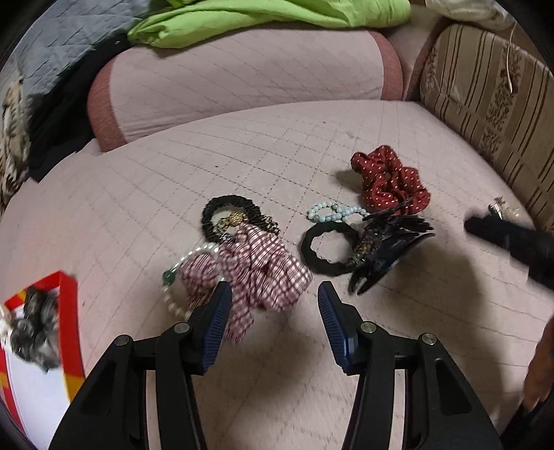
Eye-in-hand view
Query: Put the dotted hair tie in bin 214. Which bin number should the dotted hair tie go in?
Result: It should go in bin 214.
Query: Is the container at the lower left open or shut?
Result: It is open at the top.
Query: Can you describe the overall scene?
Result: A pile of hair accessories and beaded bands lies on a pale, quilted sofa seat. A red-edged box sits at the left, cushions and a bright green cloth are at the back, and black gripper fingers reach in from the bottom.
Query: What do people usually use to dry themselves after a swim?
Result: A towel
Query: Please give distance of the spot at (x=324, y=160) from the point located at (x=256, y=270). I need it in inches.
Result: 7.1 in.
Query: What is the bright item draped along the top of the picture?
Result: It is a green cloth lying over the back of the sofa.
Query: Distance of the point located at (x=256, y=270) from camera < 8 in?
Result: Yes.
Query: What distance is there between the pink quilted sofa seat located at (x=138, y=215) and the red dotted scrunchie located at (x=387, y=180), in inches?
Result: 11.3 in.
